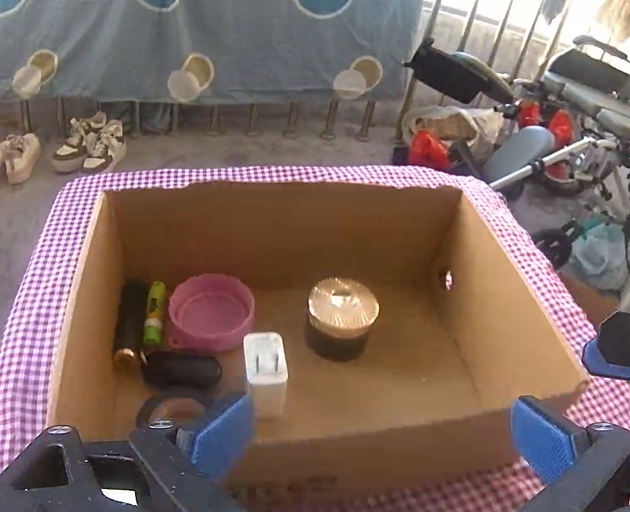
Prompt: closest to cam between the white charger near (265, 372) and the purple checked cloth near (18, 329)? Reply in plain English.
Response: The white charger is the nearer one.

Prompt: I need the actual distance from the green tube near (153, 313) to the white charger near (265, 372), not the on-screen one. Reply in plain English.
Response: Around 12.4 cm.

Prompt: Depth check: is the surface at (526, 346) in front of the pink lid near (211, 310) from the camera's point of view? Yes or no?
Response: yes

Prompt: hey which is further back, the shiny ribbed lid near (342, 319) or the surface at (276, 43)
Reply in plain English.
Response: I think the surface at (276, 43).

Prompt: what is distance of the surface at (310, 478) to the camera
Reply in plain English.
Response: 24.3 cm from the camera.

